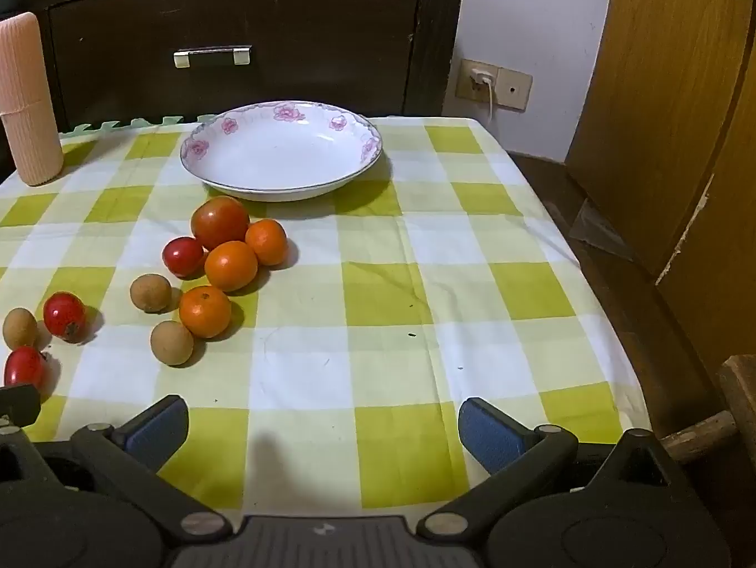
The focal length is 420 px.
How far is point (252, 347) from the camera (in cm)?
24.6
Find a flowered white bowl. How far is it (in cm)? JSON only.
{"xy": [278, 149], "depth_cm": 39.5}
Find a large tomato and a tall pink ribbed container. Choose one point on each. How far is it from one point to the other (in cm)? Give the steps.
Large tomato: pixel (222, 219), depth ≈ 27.6 cm
Tall pink ribbed container: pixel (15, 56), depth ≈ 25.7 cm
Difference across the image ≈ 28.6 cm
Depth difference = 27.6 - 25.7 = 1.9 cm
Total distance = √(difference across the image² + depth difference²) = √(28.6² + 1.9²) = 28.7 cm
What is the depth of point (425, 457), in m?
0.200
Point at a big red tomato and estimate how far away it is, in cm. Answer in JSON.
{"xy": [64, 318], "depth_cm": 22.5}
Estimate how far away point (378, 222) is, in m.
0.331
